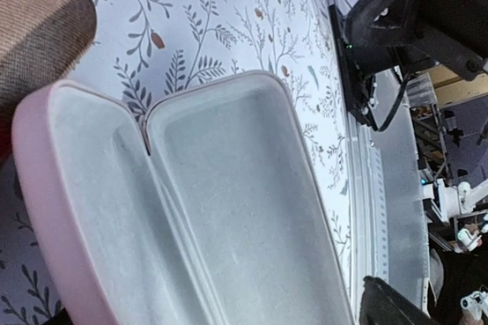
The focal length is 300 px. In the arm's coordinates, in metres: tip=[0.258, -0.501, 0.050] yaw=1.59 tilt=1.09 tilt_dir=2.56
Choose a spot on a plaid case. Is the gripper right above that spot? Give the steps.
Plaid case: at (2, 6)
Going straight down, the gripper lands at: (165, 285)
Gap right in the picture ≈ -0.094 m
Gap up in the picture ≈ 0.076 m
Picture right, in the arm's axes = (cos(yaw), sin(yaw)) = (cos(1.59), sin(1.59)) = (-0.019, 1.000)
Picture up, in the arm's axes = (-sin(yaw), cos(yaw)) = (-1.000, -0.019)
Move = gap right × picture right + gap up × picture up = -0.094 × (-0.019, 1.000) + 0.076 × (-1.000, -0.019) = (-0.074, -0.095) m
Target = tip + move = (0.258, -0.501) + (-0.074, -0.095) = (0.184, -0.596) m
Length of the move = √((-0.074)² + (-0.095)²) = 0.120 m
Lined up (within 0.02 m)? 0.120 ≥ 0.02, so no
